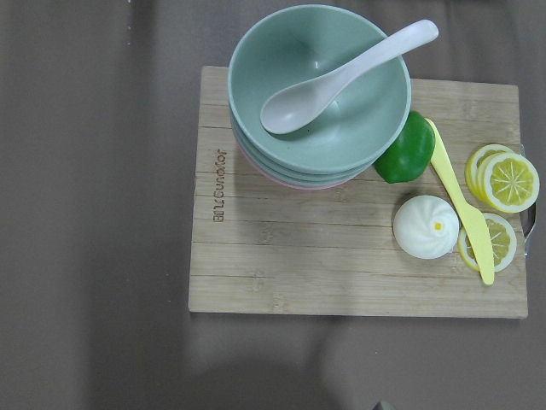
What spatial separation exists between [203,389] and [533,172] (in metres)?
0.382

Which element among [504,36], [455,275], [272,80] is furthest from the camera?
[504,36]

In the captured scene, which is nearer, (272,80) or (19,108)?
(272,80)

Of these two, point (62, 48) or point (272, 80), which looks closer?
point (272, 80)

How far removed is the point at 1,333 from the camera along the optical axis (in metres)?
0.360

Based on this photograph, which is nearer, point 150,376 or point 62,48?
point 150,376

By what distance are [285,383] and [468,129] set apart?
0.314m

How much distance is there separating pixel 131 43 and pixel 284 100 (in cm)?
18.9

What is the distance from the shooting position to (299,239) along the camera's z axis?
38.2cm

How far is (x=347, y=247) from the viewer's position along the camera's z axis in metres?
0.385

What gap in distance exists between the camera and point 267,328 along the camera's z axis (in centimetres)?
37.7

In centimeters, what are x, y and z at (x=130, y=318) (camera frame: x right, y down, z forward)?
(-13.5, 10.7, 37.0)

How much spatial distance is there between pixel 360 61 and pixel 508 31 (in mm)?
252

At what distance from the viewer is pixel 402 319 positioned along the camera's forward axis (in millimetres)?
387

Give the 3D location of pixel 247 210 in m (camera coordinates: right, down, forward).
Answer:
(-0.025, 0.007, 0.381)

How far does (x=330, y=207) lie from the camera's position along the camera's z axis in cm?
38.8

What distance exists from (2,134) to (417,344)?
1.488ft

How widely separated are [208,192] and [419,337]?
0.820ft

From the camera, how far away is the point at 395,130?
286 mm

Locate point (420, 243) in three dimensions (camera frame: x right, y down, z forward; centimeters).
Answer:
(13.4, 3.7, 36.1)

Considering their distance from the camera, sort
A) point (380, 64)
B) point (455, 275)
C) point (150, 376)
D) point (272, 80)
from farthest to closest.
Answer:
point (455, 275) > point (150, 376) > point (272, 80) > point (380, 64)

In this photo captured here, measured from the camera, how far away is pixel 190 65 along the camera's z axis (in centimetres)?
40.6

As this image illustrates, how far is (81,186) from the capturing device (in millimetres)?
382
